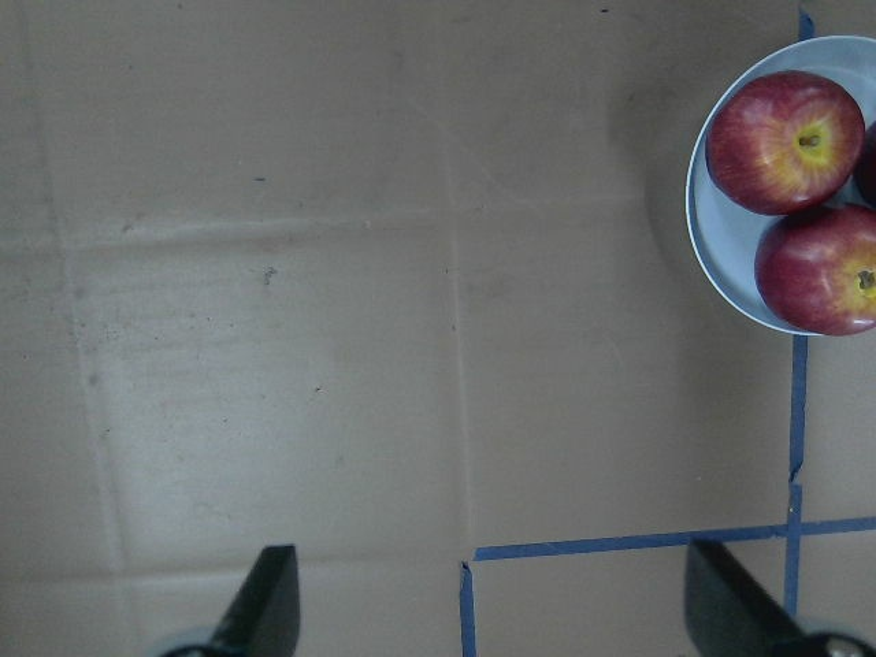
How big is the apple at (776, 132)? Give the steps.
Actual size ≈ 7.7 cm
Edges: (736, 93), (836, 192)
Size in the image = √((836 − 736)² + (192 − 93)²) = 141 px
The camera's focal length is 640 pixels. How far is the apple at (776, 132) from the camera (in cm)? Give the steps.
Distance from the camera = focal length × actual size / size in the image = 640 × 7.7 / 141 = 35.0 cm
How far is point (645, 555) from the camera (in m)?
0.46
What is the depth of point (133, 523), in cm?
44.1
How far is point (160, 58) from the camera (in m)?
0.39
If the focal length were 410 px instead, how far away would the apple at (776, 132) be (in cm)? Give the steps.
Distance from the camera = focal length × actual size / size in the image = 410 × 7.7 / 141 = 22.4 cm
